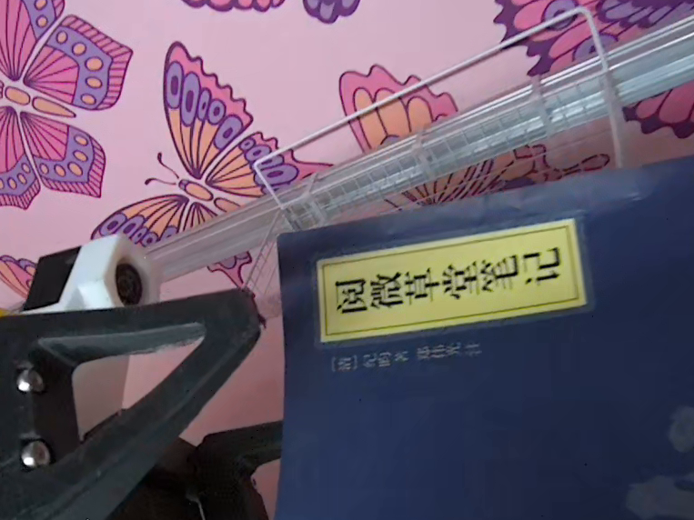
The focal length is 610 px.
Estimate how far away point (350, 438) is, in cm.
19.4
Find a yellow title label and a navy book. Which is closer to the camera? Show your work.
Yellow title label: pixel (503, 274), depth ≈ 19.4 cm
Navy book: pixel (655, 399), depth ≈ 15.8 cm
Depths: 15.8 < 19.4
Closer: navy book
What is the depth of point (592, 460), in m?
0.159
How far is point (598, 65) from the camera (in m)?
0.402
